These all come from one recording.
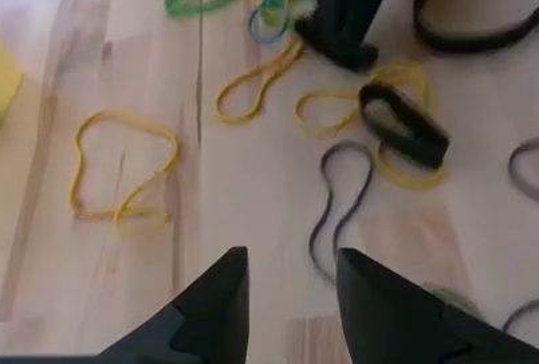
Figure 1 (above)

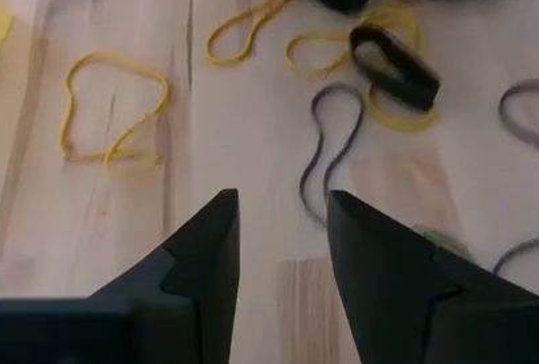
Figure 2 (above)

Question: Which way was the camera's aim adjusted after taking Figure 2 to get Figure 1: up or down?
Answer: Up.

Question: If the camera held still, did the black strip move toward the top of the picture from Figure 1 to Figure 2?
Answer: Yes.

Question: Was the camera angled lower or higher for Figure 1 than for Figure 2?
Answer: Higher.

